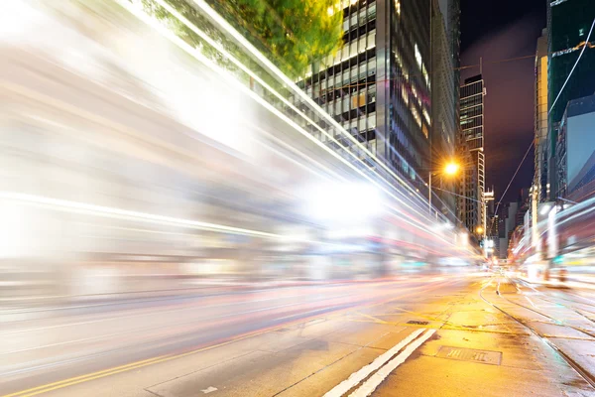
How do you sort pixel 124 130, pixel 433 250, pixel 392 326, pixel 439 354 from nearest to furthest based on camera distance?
pixel 439 354, pixel 124 130, pixel 392 326, pixel 433 250

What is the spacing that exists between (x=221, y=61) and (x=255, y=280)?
6253 mm

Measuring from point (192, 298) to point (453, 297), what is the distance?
13797 millimetres

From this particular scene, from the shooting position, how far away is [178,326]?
332 inches

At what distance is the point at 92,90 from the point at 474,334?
961cm

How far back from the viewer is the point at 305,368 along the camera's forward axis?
5504 millimetres

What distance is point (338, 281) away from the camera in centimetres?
1414

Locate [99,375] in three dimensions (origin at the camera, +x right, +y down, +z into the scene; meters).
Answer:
(-2.84, 2.54, 5.13)

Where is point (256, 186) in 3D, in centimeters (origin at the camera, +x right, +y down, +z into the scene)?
(-121, -36, 1045)

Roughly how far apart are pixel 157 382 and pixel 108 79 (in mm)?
5751

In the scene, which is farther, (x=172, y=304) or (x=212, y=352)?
(x=172, y=304)

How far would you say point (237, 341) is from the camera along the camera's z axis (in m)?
7.28

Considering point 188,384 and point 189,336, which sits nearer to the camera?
point 188,384

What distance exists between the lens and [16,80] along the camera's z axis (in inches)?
230

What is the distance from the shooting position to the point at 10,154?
5758 millimetres

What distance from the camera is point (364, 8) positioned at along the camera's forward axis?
5266 cm

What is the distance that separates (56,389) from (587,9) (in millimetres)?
103000

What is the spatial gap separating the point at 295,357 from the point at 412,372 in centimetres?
192

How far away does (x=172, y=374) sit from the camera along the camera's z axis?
17.2 feet

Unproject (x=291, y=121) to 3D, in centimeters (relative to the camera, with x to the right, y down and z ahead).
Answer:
(-22, -261, 1209)

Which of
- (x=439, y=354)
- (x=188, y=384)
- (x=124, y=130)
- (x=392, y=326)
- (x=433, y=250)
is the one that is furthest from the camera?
(x=433, y=250)

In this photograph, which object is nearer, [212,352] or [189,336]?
[212,352]

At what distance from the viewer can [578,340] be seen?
7.59 m
